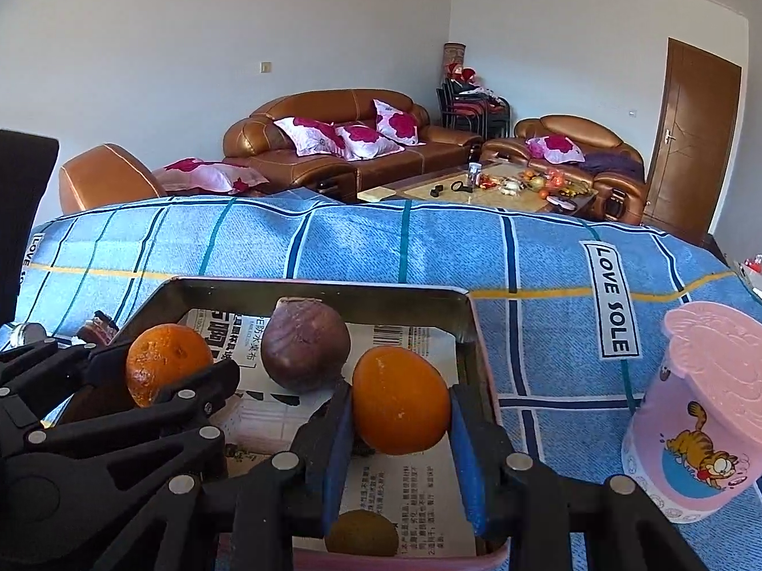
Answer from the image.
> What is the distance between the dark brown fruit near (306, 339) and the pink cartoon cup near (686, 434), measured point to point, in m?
0.183 meters
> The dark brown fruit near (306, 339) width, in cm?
4.5 centimeters
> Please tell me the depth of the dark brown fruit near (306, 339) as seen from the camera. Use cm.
16.6 centimeters
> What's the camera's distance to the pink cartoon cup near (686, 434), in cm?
10.3 centimeters
